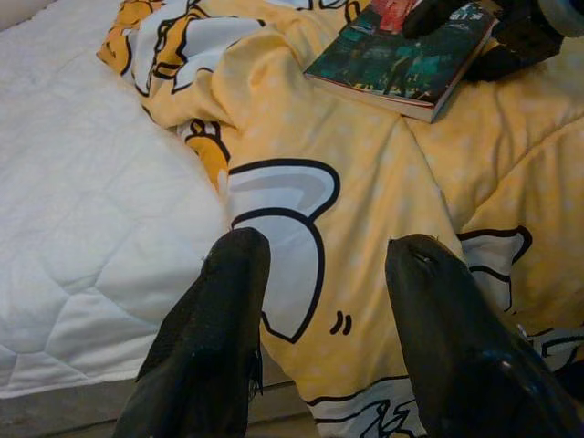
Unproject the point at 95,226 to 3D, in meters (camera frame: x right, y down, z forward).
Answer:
(-0.235, 0.008, 0.438)

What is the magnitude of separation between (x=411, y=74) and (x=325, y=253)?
0.185 m

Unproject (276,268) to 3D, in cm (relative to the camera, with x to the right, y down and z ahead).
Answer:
(-1.4, 4.1, 30.8)

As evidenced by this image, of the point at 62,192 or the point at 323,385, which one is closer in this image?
the point at 323,385

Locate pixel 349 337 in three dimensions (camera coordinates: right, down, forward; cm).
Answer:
(4.7, 9.8, 30.8)

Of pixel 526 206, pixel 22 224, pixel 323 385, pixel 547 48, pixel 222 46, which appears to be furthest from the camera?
pixel 22 224

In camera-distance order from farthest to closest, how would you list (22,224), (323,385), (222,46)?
(22,224), (222,46), (323,385)

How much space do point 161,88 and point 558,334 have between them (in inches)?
21.68

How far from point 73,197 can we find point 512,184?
504 mm

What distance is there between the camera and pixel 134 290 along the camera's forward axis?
0.395 metres

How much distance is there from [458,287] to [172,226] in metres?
0.357

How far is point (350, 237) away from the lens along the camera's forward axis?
0.297m

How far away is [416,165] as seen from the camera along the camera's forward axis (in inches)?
12.02

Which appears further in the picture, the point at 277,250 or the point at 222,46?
the point at 222,46

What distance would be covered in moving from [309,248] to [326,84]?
0.166 meters

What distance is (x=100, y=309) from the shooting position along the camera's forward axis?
408 mm

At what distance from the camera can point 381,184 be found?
304mm

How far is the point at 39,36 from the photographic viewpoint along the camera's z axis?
988 millimetres

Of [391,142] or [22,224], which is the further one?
[22,224]

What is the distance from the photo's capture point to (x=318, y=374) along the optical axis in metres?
0.338

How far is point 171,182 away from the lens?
42.1 centimetres

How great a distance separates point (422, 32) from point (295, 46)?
0.128m

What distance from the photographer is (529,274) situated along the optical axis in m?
0.325
